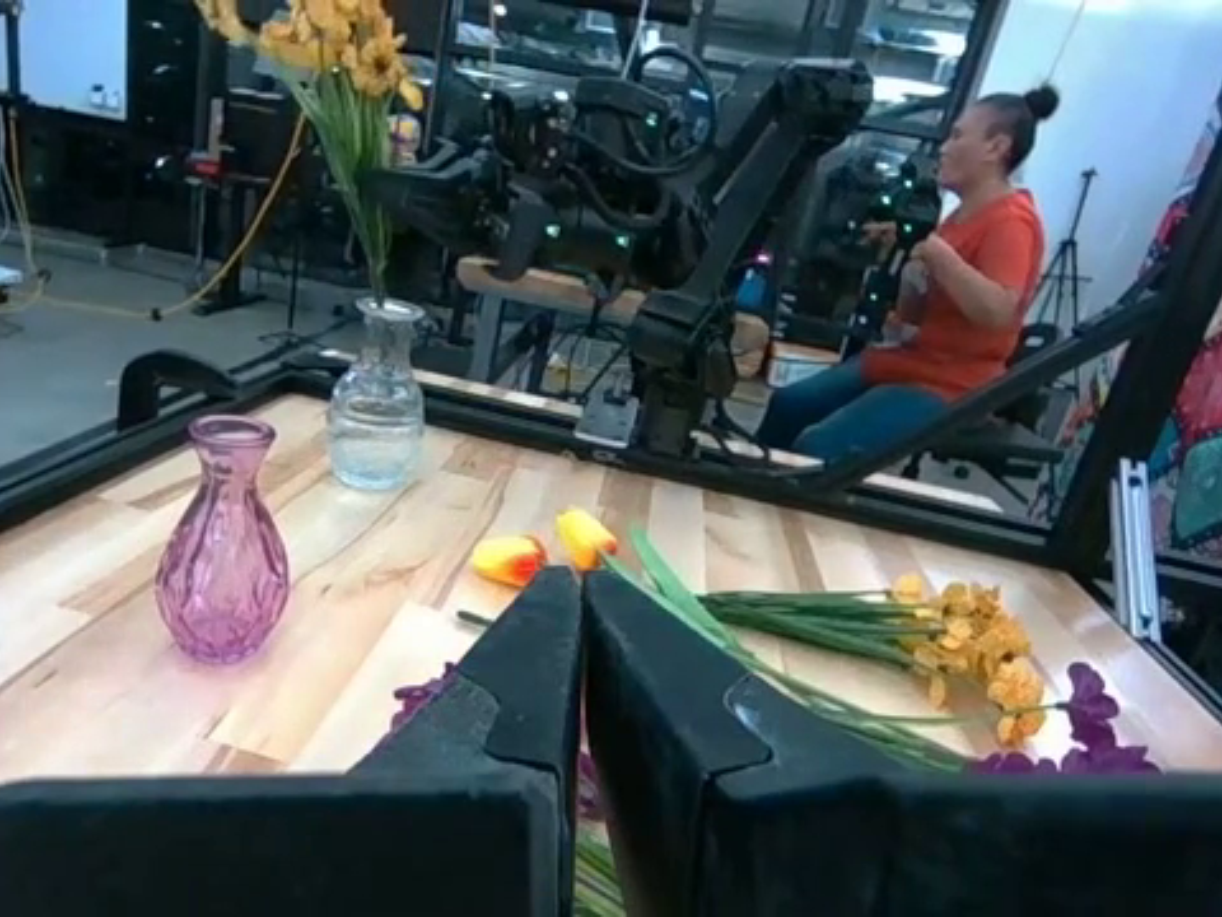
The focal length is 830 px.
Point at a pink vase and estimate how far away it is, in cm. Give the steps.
Position in the image: (225, 571)
Opposite edges: (209, 661), (249, 420)
Size in pixels = sqrt((249 - 209)**2 + (661 - 420)**2) = 244 px
Physical size ~ 11.3 cm
Depth = focal length * physical size / size in pixels = 830 * 11.3 / 244 = 38.4 cm
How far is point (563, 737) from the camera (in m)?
0.064
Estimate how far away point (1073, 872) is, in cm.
3.6
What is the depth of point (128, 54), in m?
4.442
